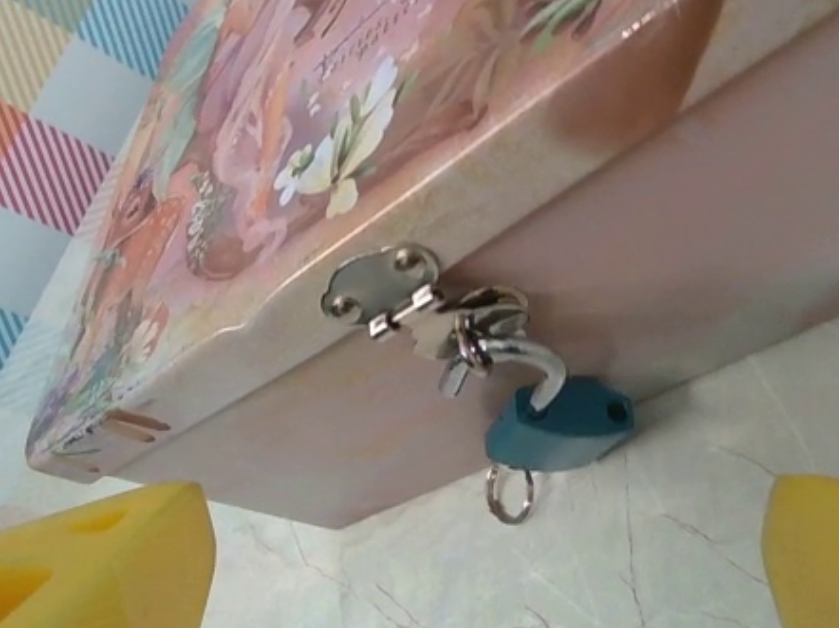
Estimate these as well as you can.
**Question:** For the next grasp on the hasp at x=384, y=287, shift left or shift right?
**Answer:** Left.

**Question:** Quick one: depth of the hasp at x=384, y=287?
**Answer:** 12.4 cm.

